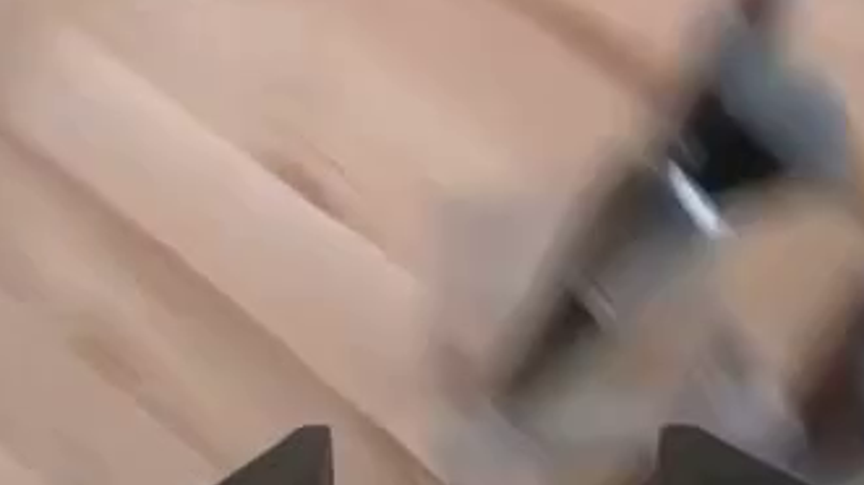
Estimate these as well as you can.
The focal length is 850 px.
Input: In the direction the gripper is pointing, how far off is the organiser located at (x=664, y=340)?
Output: ~5.4 inches
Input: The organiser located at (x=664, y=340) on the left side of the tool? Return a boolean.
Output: false
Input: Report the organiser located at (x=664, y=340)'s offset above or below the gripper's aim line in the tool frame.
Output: down 1.6 inches
